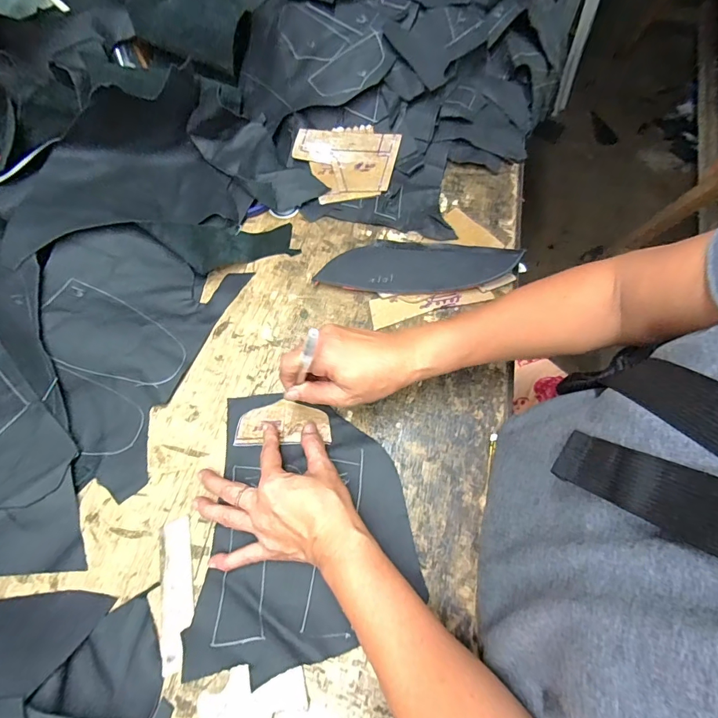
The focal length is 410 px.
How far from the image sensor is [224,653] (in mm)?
329

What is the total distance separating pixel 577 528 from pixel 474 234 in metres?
0.34

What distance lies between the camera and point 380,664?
10.84 inches

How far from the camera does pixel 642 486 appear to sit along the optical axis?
211mm

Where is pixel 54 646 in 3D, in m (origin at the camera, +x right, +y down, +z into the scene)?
(-0.237, 0.224, 0.325)

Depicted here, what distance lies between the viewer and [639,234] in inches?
40.19

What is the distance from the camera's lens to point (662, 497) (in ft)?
0.66

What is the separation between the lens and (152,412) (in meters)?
0.41

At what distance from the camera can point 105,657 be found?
1.081 feet

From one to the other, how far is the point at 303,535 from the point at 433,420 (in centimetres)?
16.2

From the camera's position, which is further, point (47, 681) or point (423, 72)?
point (423, 72)

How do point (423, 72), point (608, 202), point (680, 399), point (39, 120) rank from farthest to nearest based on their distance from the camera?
point (608, 202)
point (423, 72)
point (39, 120)
point (680, 399)

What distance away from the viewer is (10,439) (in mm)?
379

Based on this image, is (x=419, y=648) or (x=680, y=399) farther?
(x=419, y=648)

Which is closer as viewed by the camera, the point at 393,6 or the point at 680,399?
the point at 680,399

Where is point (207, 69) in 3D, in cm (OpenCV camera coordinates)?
(-18.6, -35.8, 50.4)

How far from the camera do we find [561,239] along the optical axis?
4.778 feet

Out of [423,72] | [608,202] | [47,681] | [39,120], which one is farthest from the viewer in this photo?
[608,202]

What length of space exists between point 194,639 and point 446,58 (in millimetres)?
661

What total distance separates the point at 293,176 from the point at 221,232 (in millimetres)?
112

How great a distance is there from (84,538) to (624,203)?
1.79 m

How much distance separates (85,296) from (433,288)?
14.32 inches

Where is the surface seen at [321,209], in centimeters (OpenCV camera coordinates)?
(-4.6, -18.4, 50.0)
